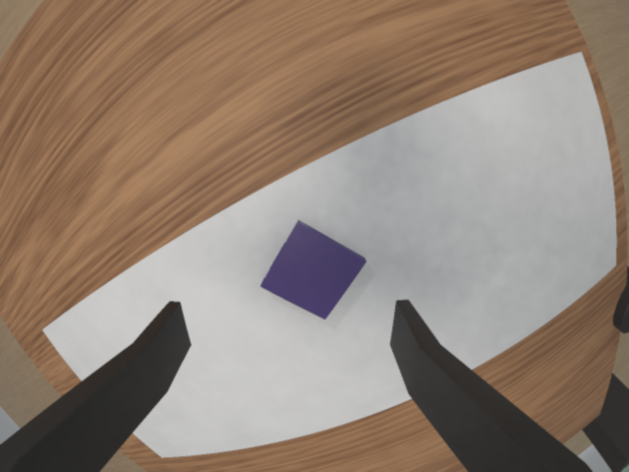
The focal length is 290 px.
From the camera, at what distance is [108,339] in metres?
0.242

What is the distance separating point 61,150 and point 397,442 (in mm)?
479

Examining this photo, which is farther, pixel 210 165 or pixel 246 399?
pixel 246 399

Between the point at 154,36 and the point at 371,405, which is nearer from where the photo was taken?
the point at 154,36

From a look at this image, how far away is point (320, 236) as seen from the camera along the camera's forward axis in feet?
0.664

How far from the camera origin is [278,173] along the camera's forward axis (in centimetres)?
19.9

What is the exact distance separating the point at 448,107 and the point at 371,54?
6.6cm

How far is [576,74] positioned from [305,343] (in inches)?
14.06

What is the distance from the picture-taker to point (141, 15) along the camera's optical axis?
0.519 ft

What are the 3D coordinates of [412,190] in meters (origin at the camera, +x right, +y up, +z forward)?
(0.070, 0.033, 0.201)

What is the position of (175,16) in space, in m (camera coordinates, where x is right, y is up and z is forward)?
(-0.105, 0.166, 0.161)

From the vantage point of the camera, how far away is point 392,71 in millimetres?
178

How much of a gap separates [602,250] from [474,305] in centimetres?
19.0

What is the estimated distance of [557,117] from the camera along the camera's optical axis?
180 mm

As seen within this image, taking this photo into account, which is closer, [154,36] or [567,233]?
[154,36]

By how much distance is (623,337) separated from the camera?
126.9cm

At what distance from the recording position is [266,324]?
0.763ft
